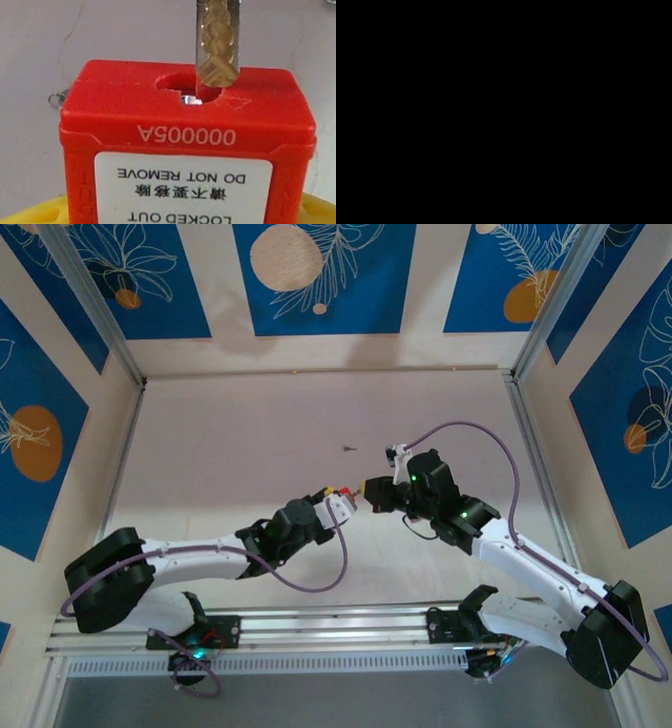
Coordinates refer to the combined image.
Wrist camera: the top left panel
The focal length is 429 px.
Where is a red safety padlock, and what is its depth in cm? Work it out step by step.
Position in the image: (189, 126)
Edge pixels: (66, 184), (300, 198)
Apparent size = √((300 - 66)² + (198 - 184)²) = 234 px
Actual size ≈ 3.7 cm
Depth = focal length × actual size / apparent size = 429 × 3.7 / 234 = 6.8 cm
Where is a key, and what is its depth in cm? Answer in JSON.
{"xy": [216, 7], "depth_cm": 6.8}
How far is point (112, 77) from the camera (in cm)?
7.4
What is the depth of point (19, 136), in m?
0.341
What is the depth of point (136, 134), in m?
0.063
